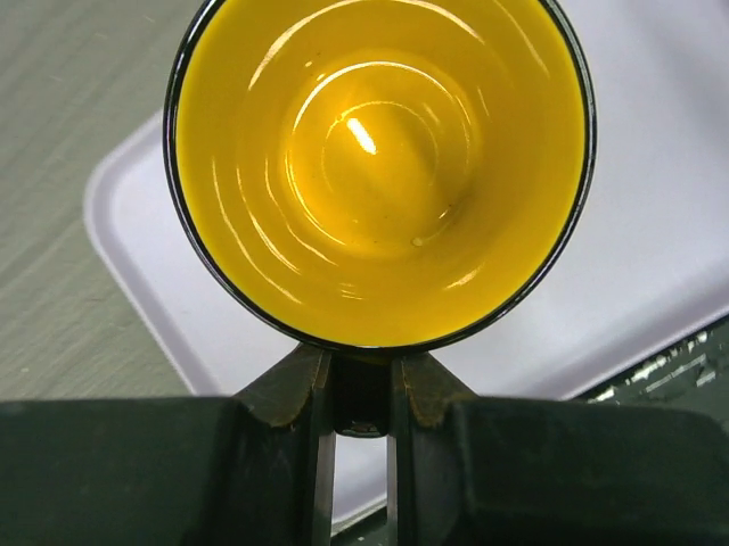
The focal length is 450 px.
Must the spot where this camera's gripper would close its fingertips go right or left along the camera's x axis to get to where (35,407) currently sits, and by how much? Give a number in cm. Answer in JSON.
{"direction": "left", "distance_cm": 2.3}

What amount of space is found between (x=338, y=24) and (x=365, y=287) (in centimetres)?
6.9

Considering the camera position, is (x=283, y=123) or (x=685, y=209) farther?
(x=685, y=209)

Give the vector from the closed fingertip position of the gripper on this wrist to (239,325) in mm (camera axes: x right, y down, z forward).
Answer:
(-64, 10, 86)

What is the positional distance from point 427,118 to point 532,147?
0.127 ft

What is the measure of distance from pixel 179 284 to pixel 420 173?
0.518ft

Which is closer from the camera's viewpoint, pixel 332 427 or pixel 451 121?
pixel 332 427

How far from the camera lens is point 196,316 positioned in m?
0.239

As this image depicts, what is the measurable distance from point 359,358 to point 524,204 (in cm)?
5.5

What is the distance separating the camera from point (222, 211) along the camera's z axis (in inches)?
4.18

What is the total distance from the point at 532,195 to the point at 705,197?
14.3 cm

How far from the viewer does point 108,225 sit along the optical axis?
0.241 meters

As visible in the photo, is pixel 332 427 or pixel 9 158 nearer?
pixel 332 427

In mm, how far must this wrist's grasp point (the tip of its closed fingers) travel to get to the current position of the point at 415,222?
39

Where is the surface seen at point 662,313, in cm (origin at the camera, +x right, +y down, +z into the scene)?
(13.7, 1.8, 20.3)

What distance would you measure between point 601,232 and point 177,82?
0.613 feet

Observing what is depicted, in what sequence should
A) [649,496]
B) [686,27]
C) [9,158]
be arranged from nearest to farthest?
1. [649,496]
2. [686,27]
3. [9,158]

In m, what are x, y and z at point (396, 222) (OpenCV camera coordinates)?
(0.010, -0.017, 0.144)

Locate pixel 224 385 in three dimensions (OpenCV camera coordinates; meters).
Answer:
(-0.075, 0.060, 0.240)

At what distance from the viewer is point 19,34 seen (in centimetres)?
24.1

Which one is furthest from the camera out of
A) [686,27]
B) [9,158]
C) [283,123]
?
[9,158]

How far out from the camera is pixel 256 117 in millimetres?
117

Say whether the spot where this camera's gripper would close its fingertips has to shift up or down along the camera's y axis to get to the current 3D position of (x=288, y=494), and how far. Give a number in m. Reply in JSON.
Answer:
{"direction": "down", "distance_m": 0.017}

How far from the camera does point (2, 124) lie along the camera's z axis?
248mm

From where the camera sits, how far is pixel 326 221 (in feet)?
0.460

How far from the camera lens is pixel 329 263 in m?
0.130

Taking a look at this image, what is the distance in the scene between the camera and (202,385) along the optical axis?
240 millimetres
